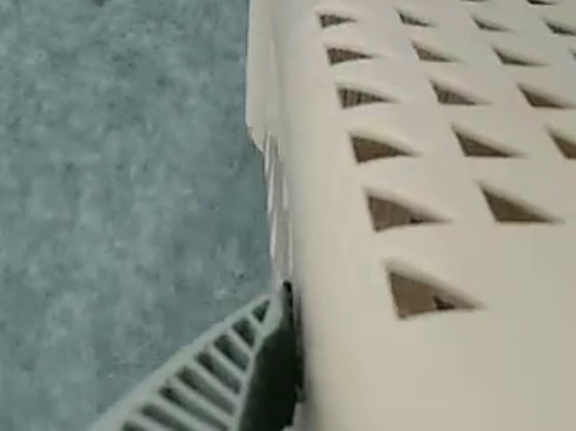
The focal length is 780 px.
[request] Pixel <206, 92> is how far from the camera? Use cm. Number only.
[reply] 24.0
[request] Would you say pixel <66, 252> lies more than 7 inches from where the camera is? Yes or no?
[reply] Yes
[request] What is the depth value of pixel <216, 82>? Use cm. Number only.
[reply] 24.1
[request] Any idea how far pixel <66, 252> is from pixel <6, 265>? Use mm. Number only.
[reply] 15
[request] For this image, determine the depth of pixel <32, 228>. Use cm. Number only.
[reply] 22.5
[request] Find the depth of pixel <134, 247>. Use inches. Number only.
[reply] 8.9
